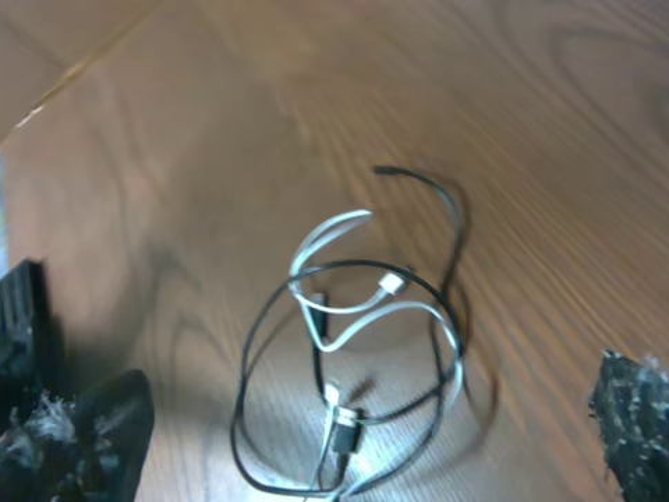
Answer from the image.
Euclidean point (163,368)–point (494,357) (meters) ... 0.326
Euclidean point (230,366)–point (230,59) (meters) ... 0.423
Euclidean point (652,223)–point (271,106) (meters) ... 0.419
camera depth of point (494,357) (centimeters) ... 32.8
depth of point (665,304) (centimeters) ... 29.1
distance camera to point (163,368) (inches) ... 18.5
